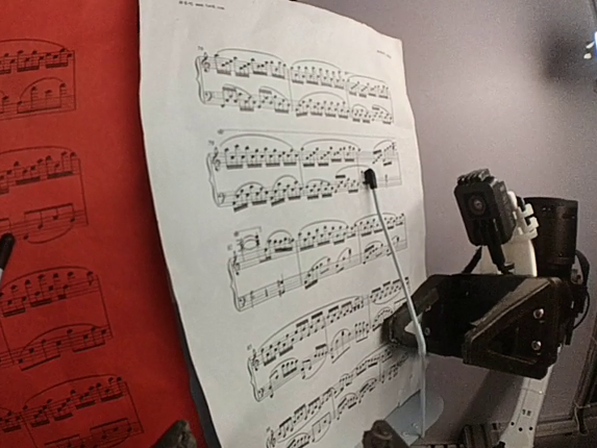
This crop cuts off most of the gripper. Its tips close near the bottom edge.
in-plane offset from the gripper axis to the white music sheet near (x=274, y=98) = left: 0.3 cm, up: 9.2 cm
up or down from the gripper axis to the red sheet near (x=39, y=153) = up
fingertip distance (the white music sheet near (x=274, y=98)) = 15.6 cm
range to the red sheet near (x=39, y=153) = 10.7 cm
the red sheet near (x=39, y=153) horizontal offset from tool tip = left: 9.0 cm
